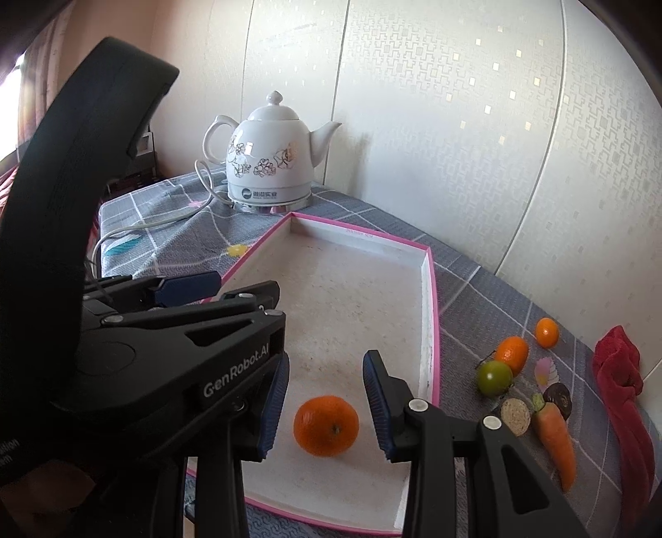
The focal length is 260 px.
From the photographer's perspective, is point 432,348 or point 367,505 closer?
point 367,505

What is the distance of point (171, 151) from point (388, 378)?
181.2 centimetres

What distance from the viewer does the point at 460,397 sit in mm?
180

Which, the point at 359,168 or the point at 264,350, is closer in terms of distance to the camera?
the point at 264,350

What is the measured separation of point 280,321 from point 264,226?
284 millimetres

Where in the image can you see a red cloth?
(617, 364)

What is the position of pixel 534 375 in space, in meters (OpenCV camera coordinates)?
(0.229, 0.095, 0.195)

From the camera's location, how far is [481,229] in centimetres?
33.1

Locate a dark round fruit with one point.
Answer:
(557,398)

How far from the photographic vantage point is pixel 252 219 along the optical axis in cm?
36.3

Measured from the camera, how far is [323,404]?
12.9 cm

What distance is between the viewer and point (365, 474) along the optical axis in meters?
0.13

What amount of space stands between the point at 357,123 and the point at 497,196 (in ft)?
0.91

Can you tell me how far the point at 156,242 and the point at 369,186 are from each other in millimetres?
378

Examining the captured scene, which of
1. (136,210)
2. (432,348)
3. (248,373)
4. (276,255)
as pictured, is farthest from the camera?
(136,210)

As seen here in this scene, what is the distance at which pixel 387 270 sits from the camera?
29.8cm

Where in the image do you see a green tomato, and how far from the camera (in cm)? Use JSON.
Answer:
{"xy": [493, 378], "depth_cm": 16.8}

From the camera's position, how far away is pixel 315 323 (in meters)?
0.23

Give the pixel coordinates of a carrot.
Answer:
[555,438]

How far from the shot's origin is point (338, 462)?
137 mm

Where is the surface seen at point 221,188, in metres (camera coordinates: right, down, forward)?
(-0.205, -0.198, 0.443)
